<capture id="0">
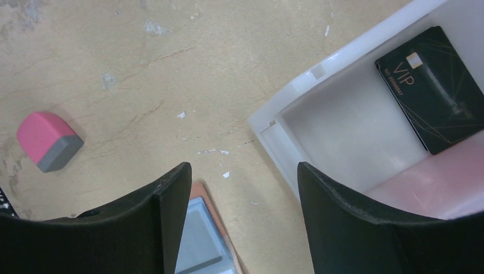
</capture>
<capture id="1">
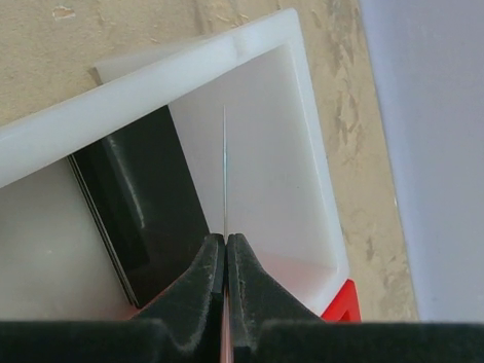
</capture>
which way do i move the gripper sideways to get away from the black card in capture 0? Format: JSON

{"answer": "left"}

